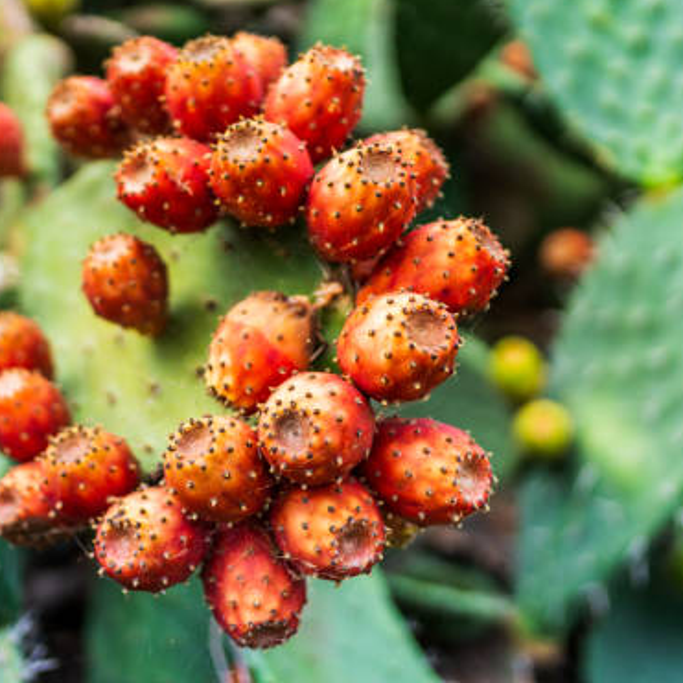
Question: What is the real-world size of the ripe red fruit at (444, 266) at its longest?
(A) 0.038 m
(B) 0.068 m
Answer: B

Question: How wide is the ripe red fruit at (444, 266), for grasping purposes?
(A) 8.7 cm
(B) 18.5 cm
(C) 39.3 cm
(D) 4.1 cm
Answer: D

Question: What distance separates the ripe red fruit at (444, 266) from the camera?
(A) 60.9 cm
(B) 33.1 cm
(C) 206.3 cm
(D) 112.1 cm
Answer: A

